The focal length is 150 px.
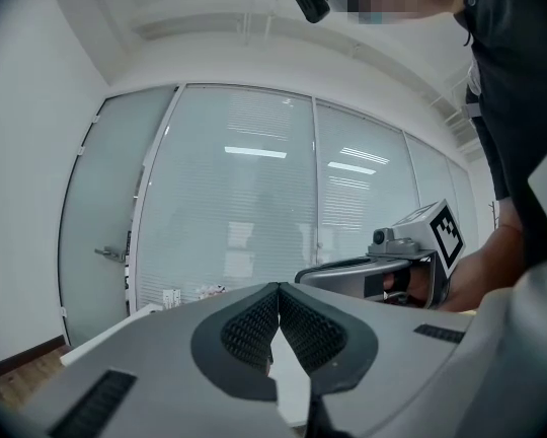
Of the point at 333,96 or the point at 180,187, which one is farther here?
the point at 333,96

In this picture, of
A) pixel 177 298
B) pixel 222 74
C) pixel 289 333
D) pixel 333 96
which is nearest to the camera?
pixel 289 333

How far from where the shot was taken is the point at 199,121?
0.90m

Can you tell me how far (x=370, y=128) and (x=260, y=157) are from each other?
1.07 m

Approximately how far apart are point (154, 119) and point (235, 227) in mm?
1016

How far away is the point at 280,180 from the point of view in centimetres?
92.0

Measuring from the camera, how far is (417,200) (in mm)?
1077

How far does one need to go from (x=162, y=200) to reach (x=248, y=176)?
21.44 inches

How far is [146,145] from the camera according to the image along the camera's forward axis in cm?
79.2

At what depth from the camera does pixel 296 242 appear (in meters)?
0.89

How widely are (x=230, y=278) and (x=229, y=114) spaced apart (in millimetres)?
1089

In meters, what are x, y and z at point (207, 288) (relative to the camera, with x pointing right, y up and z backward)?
(-0.322, -0.342, -0.688)

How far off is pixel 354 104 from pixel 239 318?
67.89 inches

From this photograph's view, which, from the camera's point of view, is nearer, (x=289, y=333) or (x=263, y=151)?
(x=289, y=333)

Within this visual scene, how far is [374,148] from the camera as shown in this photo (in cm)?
107.3

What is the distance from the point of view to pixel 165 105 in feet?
2.78

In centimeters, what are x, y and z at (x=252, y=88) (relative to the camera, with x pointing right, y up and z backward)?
(-17.6, 105.3, -99.0)

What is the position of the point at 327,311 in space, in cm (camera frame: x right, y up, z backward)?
(2.5, -4.4, -6.5)

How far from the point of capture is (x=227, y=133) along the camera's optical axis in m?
0.91

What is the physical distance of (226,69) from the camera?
38.54 inches

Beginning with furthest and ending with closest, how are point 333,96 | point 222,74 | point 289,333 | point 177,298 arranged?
1. point 333,96
2. point 222,74
3. point 177,298
4. point 289,333

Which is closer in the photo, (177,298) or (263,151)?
(177,298)

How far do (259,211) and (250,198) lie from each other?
0.10 m
